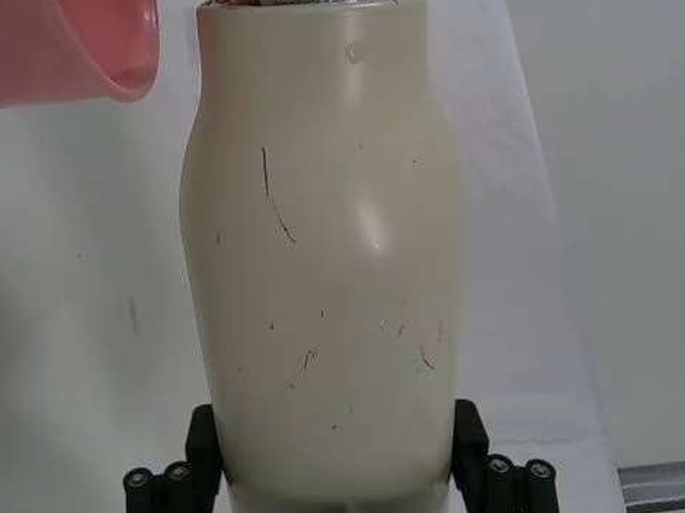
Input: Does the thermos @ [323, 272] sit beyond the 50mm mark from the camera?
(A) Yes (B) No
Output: (A) Yes
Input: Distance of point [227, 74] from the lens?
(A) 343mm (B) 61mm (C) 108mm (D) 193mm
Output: (C) 108mm
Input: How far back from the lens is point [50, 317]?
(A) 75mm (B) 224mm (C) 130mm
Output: (B) 224mm
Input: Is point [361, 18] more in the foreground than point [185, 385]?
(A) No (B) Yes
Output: (B) Yes
